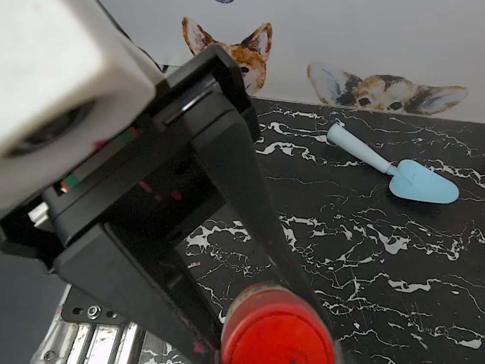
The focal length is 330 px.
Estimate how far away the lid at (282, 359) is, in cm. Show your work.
True span ≈ 3.0 cm
Edges: (220, 356), (335, 363)
Apparent span = √((335 − 220)² + (363 − 356)²) = 115 px
Distance from the camera = focal length × true span ÷ apparent span = 330 × 3.0 ÷ 115 = 8.6 cm
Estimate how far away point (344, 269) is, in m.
0.41
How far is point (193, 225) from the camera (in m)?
0.16
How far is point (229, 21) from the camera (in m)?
0.51
